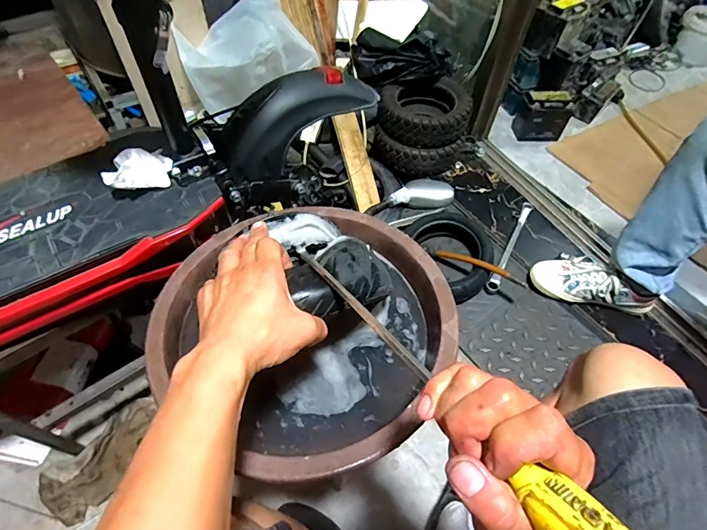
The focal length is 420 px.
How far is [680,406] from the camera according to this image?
0.424 meters

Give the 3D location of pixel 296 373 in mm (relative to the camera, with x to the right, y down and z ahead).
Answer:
(-72, 136, 520)

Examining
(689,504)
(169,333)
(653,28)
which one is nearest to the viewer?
(689,504)

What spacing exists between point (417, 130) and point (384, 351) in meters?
0.733

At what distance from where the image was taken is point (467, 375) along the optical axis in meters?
0.260

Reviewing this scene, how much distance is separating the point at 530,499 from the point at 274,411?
33.4 centimetres

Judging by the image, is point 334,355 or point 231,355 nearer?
point 231,355

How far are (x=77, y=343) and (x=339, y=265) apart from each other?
0.720 meters

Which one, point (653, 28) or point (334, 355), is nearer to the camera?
point (334, 355)

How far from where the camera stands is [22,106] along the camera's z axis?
0.829 metres

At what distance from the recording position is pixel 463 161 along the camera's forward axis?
4.031 ft

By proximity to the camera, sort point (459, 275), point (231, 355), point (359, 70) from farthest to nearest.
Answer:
point (359, 70) → point (459, 275) → point (231, 355)

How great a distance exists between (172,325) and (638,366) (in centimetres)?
53.3

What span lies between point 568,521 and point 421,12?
1.291 meters

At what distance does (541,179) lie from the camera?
3.939ft

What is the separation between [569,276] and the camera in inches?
37.00

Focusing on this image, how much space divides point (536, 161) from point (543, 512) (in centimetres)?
121.2

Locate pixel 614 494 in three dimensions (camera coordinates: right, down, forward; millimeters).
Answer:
(259, 228, 411)

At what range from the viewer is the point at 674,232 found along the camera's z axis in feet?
2.501

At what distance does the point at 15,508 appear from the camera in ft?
2.417

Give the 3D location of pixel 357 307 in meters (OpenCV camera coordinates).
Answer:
(0.004, 0.039, 0.379)

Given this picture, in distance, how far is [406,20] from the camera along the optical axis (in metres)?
1.180

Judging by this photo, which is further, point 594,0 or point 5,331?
point 594,0
